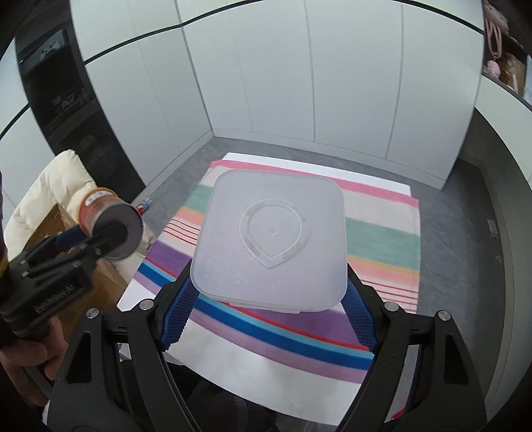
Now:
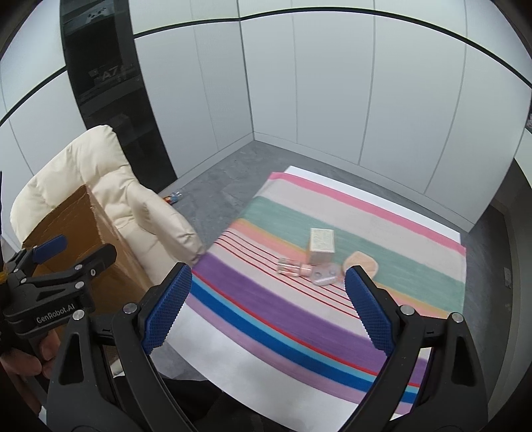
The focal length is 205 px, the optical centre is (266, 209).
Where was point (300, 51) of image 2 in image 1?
[240, 45]
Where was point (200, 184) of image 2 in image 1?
[168, 188]
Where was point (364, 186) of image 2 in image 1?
[324, 162]
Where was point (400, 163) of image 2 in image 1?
[354, 132]
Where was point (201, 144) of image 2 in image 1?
[162, 150]
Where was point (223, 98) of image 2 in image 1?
[177, 103]
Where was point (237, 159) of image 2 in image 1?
[199, 158]
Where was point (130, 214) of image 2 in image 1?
hidden
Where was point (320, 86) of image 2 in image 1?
[263, 74]
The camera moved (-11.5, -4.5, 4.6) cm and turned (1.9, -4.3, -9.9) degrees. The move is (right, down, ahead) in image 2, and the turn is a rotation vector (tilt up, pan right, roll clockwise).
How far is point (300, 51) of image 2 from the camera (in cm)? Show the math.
Same point in image 1: (240, 45)
Lens distortion: too large to triangulate
Depth ≈ 92.4 cm
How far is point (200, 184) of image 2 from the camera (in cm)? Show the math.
Same point in image 1: (168, 188)
Lens distortion: too large to triangulate
Depth ≈ 132.3 cm
